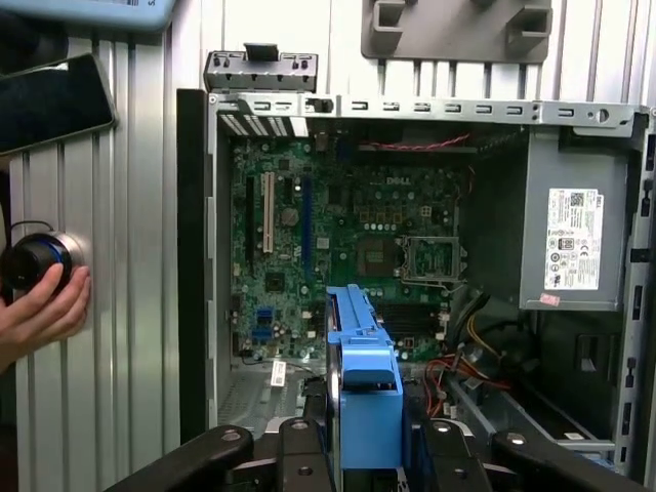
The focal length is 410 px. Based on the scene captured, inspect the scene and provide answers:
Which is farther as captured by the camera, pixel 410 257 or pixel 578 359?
pixel 410 257

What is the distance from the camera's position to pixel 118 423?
0.487 metres

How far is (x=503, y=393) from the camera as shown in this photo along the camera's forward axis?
423 millimetres

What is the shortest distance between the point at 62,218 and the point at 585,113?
1.736 feet

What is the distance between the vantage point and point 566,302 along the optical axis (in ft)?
1.029

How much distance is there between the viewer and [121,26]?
41.8 cm

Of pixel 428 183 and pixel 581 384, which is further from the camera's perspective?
pixel 428 183

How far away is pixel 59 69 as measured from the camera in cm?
43.8

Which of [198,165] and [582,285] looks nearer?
[198,165]

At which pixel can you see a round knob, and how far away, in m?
(35,261), 0.420 m

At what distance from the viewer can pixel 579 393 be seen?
377 millimetres

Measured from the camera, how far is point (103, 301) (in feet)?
1.557

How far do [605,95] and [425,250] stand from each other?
0.269m

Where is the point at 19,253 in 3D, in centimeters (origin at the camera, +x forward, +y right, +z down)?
(41.8, -32.1, 0.3)

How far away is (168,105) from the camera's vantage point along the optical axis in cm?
45.4

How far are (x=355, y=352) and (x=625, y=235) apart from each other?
10.76 inches

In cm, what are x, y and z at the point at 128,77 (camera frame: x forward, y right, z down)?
(45.1, -22.4, -19.5)

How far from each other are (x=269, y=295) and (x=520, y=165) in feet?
0.932

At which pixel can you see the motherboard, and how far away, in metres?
[349, 236], 0.454 metres
